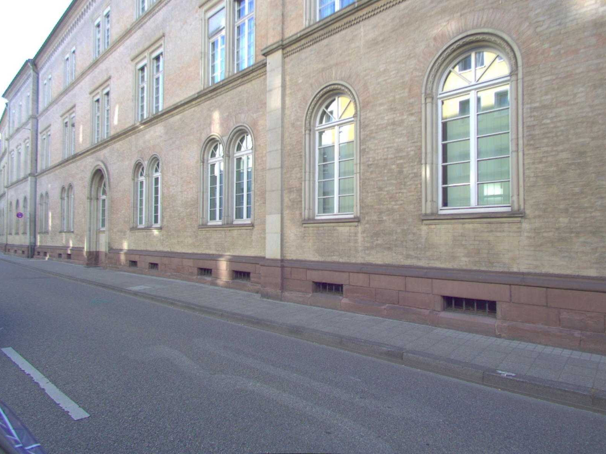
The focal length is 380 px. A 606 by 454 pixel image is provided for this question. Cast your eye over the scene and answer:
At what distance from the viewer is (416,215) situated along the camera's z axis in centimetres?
657

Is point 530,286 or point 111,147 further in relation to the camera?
point 111,147

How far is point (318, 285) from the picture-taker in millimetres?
8138

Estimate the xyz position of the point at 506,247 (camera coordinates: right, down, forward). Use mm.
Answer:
(2996, 293, 5560)

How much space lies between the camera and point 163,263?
13.4 metres

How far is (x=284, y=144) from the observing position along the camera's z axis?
29.2 feet

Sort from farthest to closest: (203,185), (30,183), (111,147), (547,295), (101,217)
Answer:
(30,183), (101,217), (111,147), (203,185), (547,295)

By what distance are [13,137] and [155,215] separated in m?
26.8

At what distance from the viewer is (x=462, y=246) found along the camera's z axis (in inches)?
237

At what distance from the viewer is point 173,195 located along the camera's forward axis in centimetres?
1316

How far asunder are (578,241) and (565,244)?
0.51ft

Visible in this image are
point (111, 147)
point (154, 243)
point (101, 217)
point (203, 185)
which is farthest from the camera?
point (101, 217)

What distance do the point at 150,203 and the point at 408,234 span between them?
1131 cm

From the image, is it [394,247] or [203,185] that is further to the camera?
[203,185]

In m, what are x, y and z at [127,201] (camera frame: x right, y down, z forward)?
(-7.44, -1.05, 15.98)

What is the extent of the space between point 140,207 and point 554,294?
15.0 metres

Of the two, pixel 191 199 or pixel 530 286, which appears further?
pixel 191 199

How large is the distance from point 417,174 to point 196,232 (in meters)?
7.81

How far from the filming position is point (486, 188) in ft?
21.1

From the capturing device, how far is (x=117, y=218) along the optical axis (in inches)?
659

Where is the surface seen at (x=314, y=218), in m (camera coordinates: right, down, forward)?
(0.26, -0.19, 8.39)

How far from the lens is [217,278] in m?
11.1

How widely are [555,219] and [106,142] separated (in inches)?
709
